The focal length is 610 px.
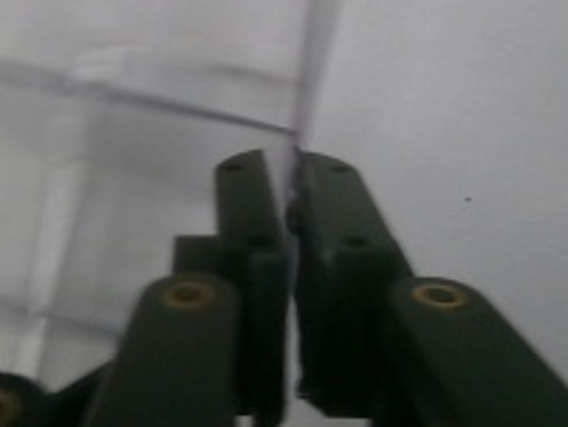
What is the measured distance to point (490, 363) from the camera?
0.226ft

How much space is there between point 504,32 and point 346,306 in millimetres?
142

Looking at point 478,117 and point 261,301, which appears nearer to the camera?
point 261,301

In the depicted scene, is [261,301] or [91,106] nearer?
[261,301]

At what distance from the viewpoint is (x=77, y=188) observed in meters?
0.19

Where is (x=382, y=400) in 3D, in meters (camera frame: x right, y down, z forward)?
(0.014, 0.026, 0.085)

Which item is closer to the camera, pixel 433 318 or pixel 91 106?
pixel 433 318

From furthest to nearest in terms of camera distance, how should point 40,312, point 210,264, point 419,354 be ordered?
point 40,312 → point 210,264 → point 419,354

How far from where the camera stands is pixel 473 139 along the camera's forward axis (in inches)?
7.57

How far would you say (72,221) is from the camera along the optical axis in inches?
7.52

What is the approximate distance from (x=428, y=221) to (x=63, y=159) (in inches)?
4.58

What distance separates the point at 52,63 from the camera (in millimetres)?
201

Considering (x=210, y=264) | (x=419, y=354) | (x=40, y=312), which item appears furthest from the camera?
(x=40, y=312)

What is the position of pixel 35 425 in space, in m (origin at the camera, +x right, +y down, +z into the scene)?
(-0.025, 0.021, 0.058)

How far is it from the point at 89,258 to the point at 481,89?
132 millimetres

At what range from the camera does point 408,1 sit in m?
0.20

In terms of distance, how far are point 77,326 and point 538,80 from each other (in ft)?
0.53

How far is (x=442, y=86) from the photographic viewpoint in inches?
7.70

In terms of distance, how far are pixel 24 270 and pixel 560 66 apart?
0.18 m

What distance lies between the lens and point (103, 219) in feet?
0.63

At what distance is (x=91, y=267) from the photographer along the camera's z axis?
188 mm

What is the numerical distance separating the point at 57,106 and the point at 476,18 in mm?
135

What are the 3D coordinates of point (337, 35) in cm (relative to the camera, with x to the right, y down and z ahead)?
(1.6, -5.6, 20.0)
